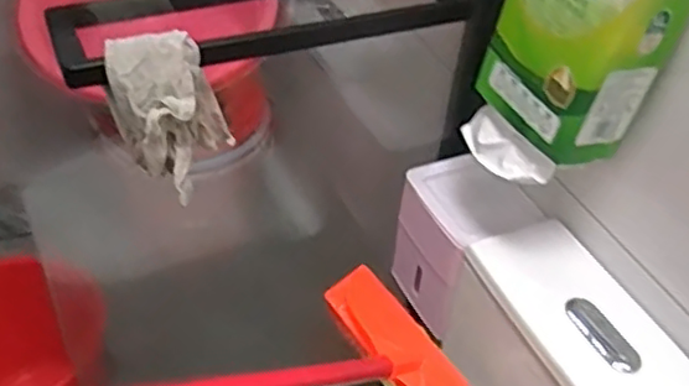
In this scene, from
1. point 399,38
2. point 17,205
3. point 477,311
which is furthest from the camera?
point 17,205

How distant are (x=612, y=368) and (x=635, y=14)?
15.36 inches

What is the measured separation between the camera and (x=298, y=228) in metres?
1.397

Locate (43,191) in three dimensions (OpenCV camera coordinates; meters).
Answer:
(-0.741, -0.005, 1.816)

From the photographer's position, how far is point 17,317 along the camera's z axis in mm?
1344

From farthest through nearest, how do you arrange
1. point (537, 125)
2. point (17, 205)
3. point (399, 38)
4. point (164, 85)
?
point (17, 205)
point (399, 38)
point (537, 125)
point (164, 85)

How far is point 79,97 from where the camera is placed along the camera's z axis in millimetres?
1755

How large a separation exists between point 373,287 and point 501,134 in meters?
0.240

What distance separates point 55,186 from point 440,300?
114.2 cm

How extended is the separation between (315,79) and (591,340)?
0.664 m

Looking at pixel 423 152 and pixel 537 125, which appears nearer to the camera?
pixel 537 125

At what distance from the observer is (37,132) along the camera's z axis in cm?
178.2

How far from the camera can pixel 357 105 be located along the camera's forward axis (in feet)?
4.156

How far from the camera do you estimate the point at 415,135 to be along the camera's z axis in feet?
4.002

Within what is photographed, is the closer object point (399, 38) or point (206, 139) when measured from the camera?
point (206, 139)

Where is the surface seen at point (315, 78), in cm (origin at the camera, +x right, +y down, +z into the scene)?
(-5.1, -20.0, 128.5)

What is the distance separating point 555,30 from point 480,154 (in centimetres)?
19.8

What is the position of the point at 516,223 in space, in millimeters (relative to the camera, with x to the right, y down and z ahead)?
(236, 42, 1013)

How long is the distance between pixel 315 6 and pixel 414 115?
1.190 ft

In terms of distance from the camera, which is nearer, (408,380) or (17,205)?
(408,380)

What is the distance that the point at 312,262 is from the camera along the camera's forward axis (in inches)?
54.47

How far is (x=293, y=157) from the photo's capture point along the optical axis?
137.2 centimetres

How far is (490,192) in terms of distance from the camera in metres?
1.034
